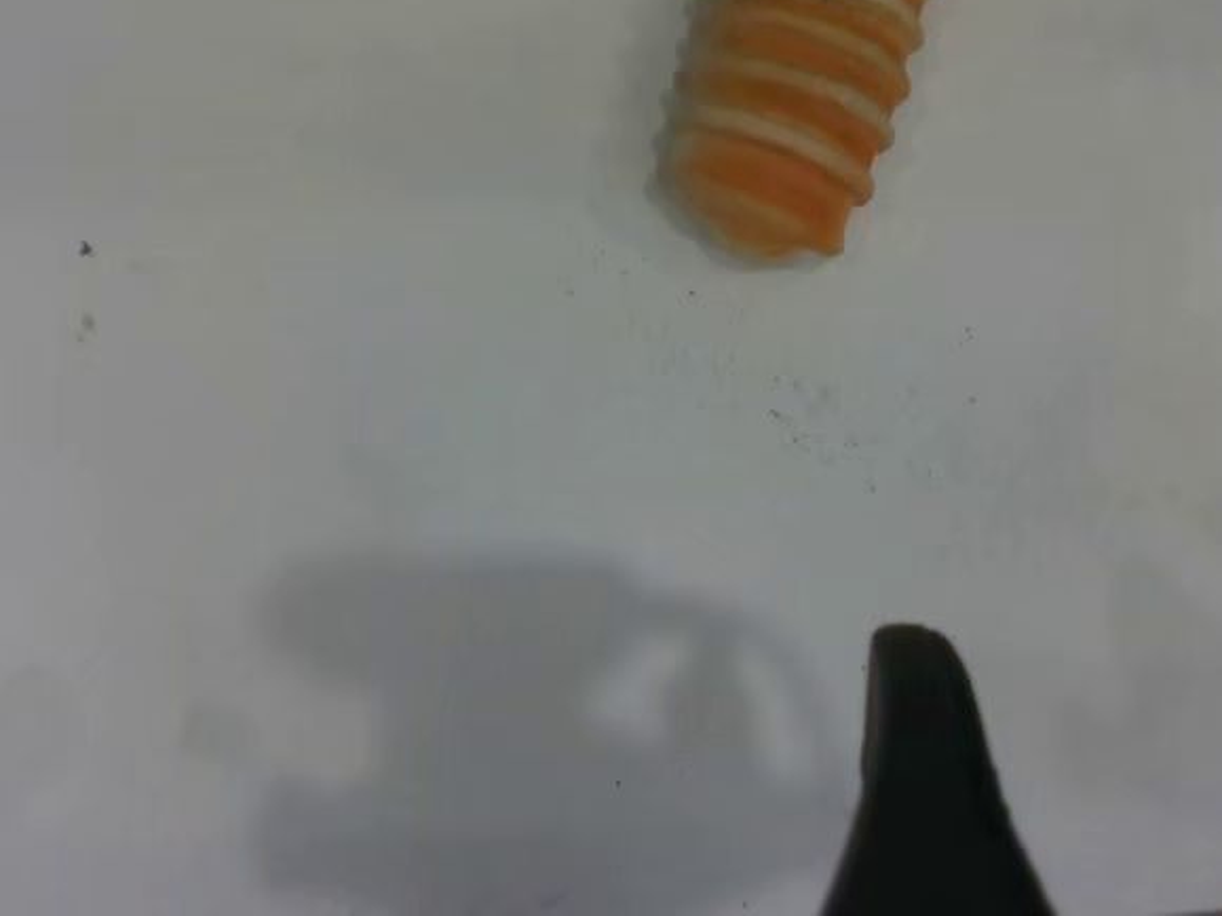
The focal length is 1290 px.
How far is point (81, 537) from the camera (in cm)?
31.6
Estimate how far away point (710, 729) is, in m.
0.329
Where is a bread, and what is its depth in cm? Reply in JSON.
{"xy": [803, 74], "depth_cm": 30.0}
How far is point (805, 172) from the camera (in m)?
0.306
